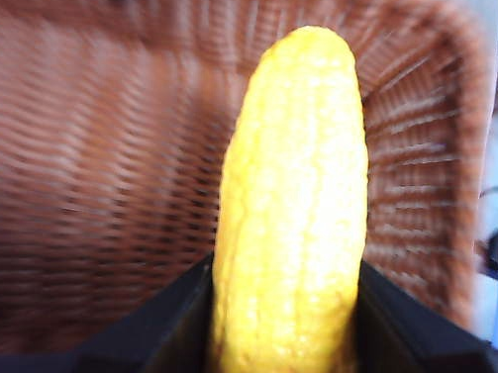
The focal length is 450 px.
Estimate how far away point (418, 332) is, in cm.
8.5
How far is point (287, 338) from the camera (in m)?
0.096
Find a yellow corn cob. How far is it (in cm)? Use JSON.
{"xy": [292, 235], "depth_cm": 9.9}
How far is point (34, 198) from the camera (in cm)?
19.5
